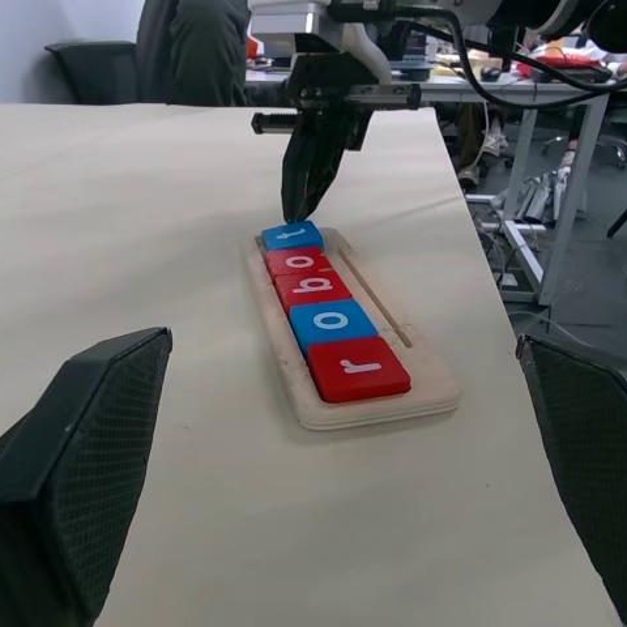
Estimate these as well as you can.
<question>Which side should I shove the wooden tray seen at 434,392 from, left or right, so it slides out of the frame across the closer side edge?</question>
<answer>left</answer>
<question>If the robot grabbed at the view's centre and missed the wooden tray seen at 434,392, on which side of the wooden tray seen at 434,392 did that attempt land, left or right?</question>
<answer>left</answer>
